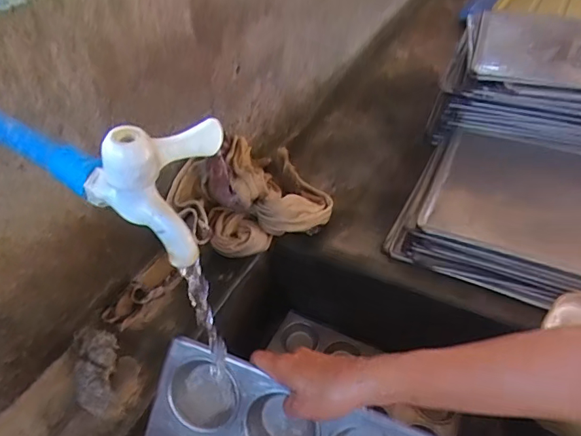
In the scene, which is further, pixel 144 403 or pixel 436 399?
pixel 144 403

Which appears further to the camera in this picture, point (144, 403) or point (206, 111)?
point (206, 111)

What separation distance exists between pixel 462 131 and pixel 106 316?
705mm

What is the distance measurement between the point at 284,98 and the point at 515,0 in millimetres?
1260

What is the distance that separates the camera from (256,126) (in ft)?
2.963

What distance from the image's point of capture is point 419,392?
1.259 ft

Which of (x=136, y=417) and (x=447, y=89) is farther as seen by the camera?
(x=447, y=89)

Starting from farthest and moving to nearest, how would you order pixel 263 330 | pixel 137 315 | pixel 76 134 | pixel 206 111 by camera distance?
pixel 263 330
pixel 206 111
pixel 137 315
pixel 76 134

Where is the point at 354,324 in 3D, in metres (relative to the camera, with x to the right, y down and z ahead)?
(0.107, 0.176, 0.782)

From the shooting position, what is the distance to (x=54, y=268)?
55.1 centimetres

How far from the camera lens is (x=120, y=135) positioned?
26.4 centimetres

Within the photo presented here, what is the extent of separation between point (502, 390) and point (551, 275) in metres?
0.315

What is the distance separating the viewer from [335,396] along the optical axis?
39.4cm

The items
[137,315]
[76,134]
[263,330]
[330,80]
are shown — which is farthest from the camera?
[330,80]

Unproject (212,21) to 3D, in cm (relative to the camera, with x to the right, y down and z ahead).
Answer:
(-11.3, -28.7, 69.1)

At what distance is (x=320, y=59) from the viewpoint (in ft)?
3.543

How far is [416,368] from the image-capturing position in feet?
1.252

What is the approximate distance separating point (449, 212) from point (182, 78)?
0.514 m

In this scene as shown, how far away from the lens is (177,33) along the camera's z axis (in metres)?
0.621

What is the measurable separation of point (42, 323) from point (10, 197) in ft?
0.555

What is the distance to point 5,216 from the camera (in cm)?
47.2

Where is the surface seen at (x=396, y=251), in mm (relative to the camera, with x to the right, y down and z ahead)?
(161, 51, 723)

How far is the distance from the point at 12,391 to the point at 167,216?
1.345ft
